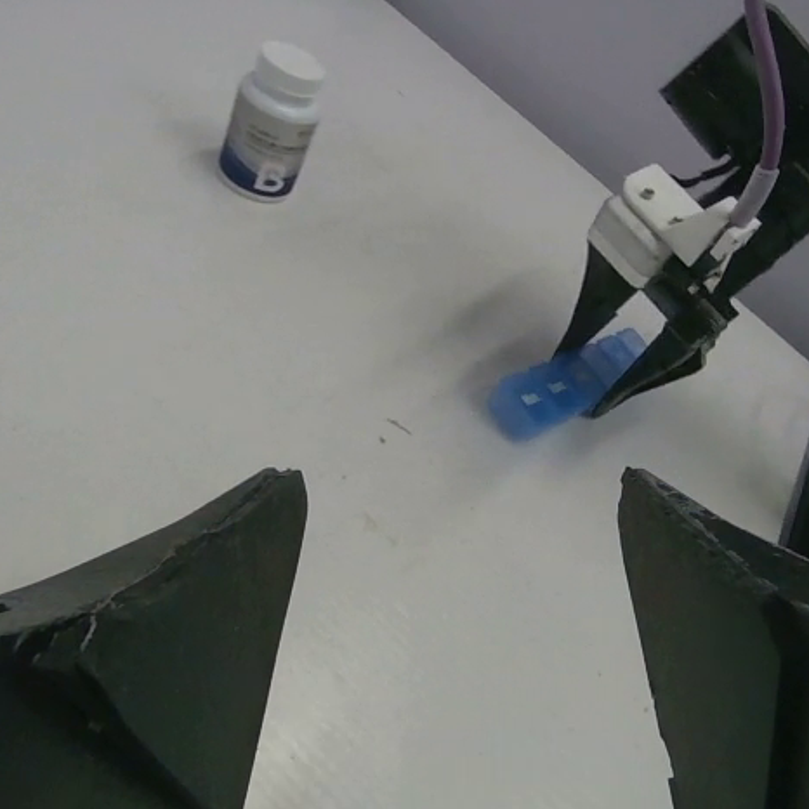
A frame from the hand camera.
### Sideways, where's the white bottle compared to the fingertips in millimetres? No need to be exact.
Left by 114 mm.

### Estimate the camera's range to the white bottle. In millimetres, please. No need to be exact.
403 mm.

